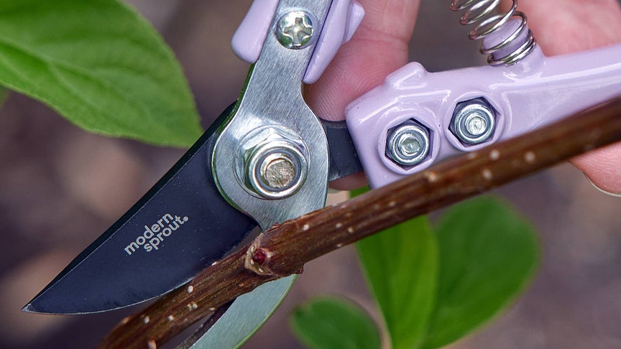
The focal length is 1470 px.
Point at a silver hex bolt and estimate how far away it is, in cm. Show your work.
Location: (272, 163)
Endpoints: (252, 132), (292, 195)
Apparent span = √((292 - 252)² + (195 - 132)²) = 75 px
Actual span ≈ 1.3 cm
Depth = focal length · actual span / apparent span = 1470 · 1.3 / 75 = 25.5 cm
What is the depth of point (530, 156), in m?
0.213
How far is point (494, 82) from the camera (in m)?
0.284
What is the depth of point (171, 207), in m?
0.262
